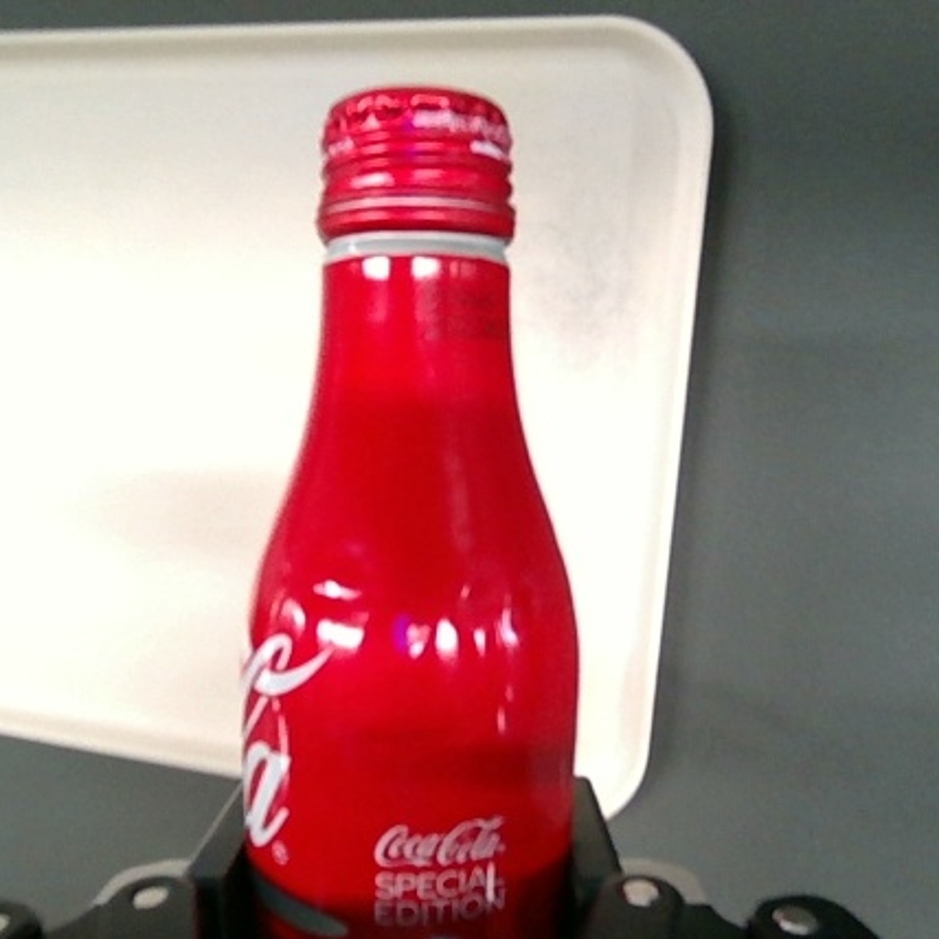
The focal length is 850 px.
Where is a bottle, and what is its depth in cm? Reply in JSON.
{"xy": [409, 679], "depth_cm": 10.7}
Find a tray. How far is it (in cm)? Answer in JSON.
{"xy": [34, 246], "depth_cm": 32.0}
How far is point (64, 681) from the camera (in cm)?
35.1
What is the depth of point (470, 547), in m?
0.111
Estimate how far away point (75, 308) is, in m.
0.321
